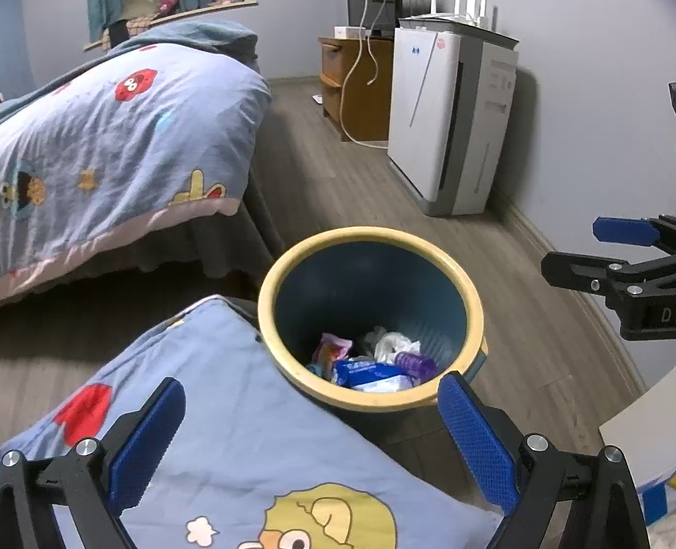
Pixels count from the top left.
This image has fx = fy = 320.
Input: Which one's further back, the wooden cabinet at (354,90) or the blue cartoon-print pillow at (231,444)?
Output: The wooden cabinet.
Input: Quick one: depth of the blue wipes packet at (367,375)?
Output: 45.4 centimeters.
Input: need distance the blue cartoon-print pillow at (231,444) to the wooden cabinet at (354,90)
Output: 136.2 centimeters.
Input: Is pixel (210,434) less than 10 centimeters out from the lens?
Output: No.
Input: please estimate depth for pixel (564,256)
Output: 13.3 centimeters.
